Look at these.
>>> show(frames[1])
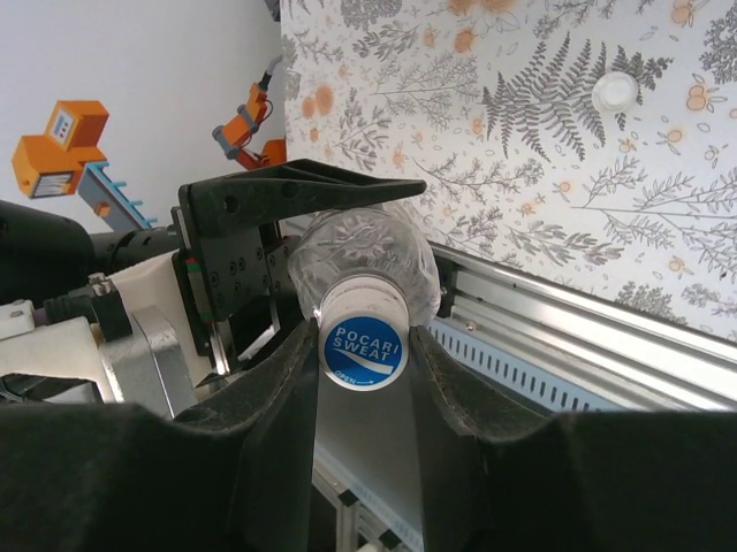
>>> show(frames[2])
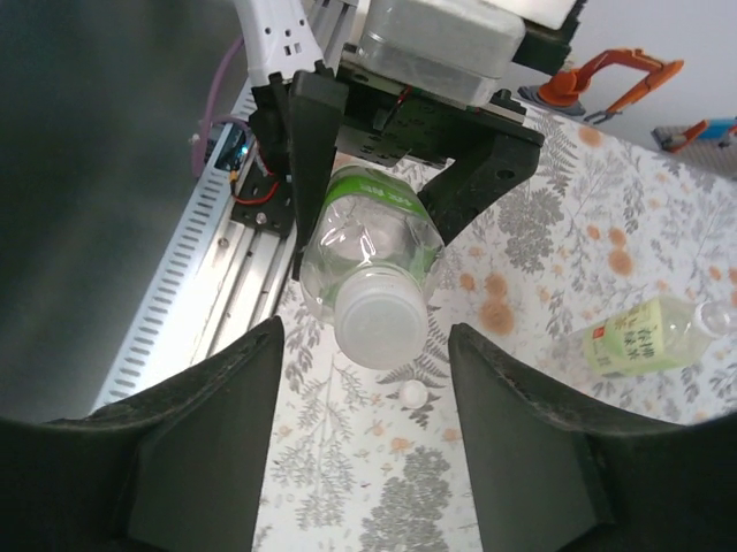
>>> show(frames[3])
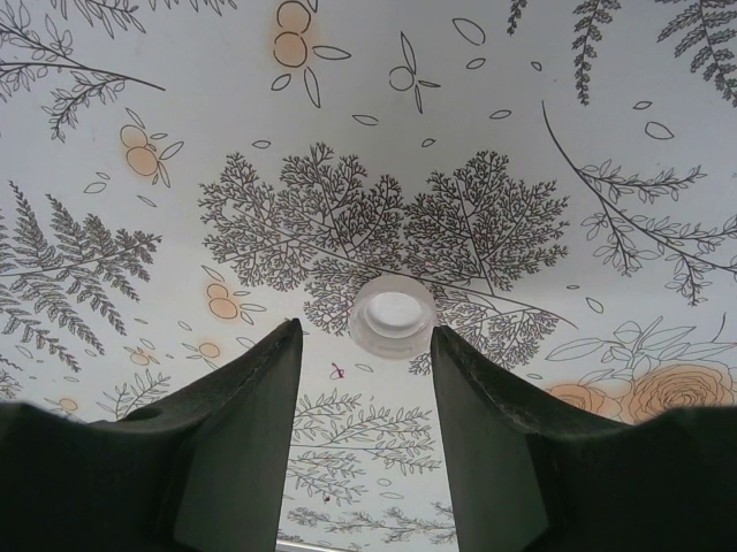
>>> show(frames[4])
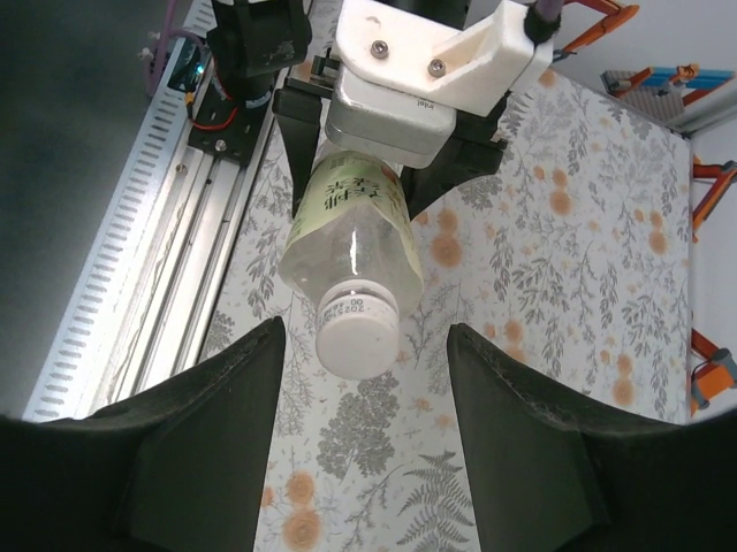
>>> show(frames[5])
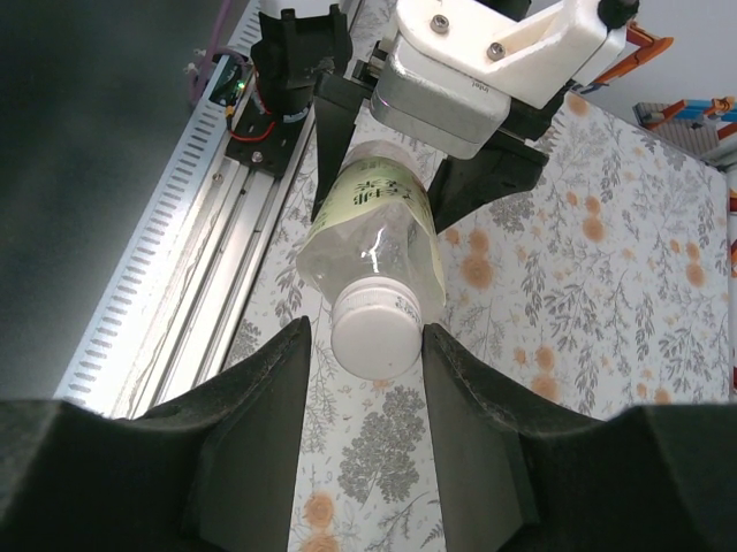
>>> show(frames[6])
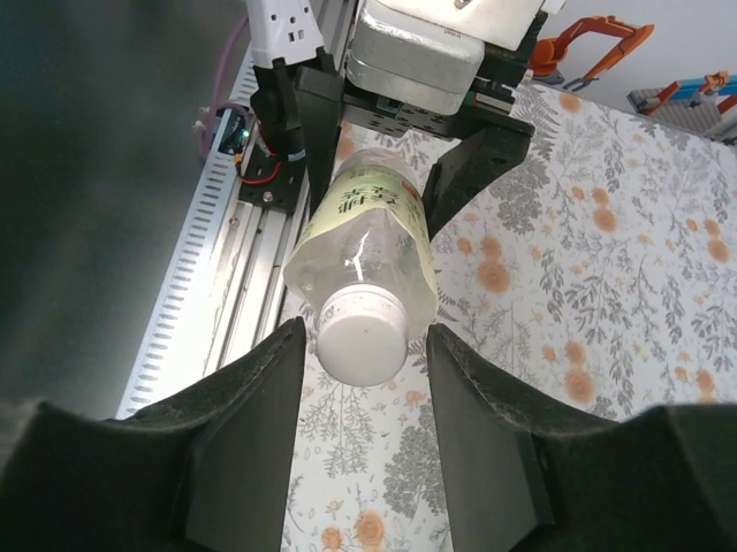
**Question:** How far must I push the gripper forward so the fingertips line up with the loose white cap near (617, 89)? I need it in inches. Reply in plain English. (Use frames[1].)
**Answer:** 9.9 inches or so.

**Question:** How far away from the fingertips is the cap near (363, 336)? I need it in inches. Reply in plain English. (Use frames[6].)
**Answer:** Roughly 0.4 inches.

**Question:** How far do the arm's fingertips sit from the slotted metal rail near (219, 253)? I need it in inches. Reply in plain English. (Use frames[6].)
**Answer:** About 16.3 inches.

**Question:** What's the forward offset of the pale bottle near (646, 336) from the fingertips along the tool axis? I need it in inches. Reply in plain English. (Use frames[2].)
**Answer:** That'd be 5.5 inches.

